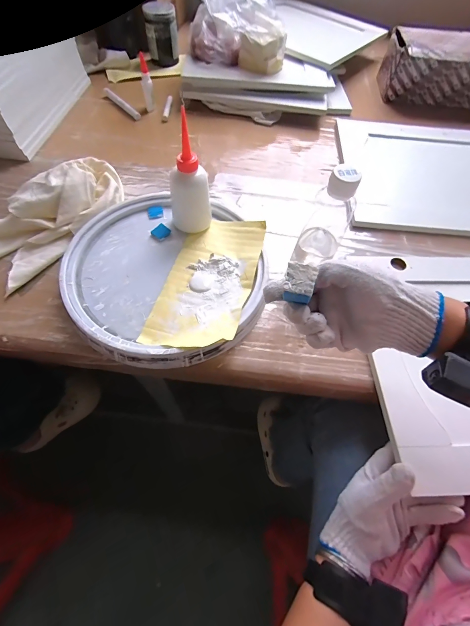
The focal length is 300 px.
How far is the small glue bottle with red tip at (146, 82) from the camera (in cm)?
66.6
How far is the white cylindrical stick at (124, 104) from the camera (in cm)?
69.9
